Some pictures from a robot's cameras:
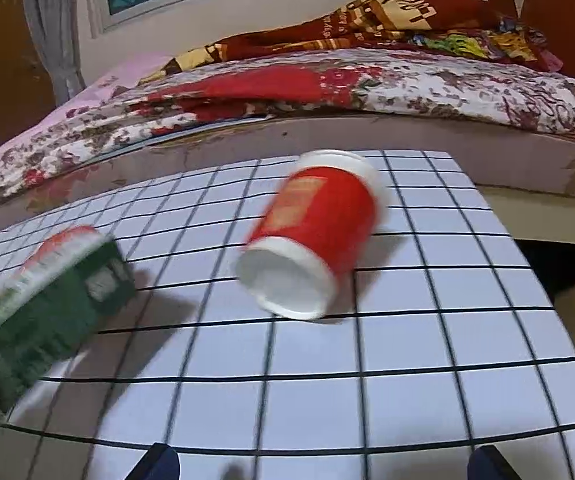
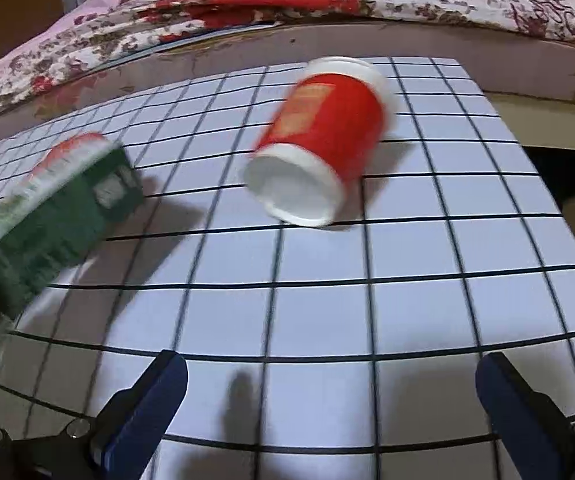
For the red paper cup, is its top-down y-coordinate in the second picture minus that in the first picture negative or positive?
Negative
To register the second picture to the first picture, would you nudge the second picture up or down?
Down
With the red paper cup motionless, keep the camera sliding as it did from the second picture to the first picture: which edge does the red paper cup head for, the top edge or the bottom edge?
The bottom edge
